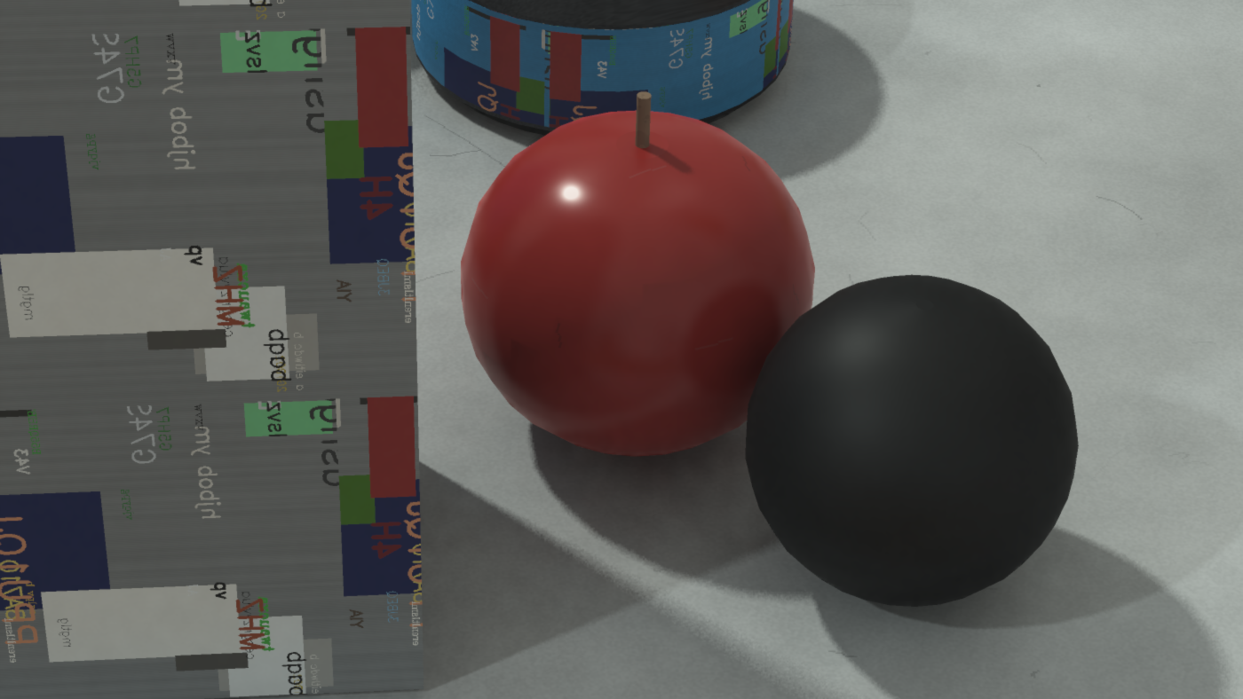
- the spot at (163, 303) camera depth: 43.7 cm
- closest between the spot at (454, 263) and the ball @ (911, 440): the ball @ (911, 440)
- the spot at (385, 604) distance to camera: 47.6 cm
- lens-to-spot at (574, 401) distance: 51.3 cm
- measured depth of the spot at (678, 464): 53.9 cm
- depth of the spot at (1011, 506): 47.9 cm
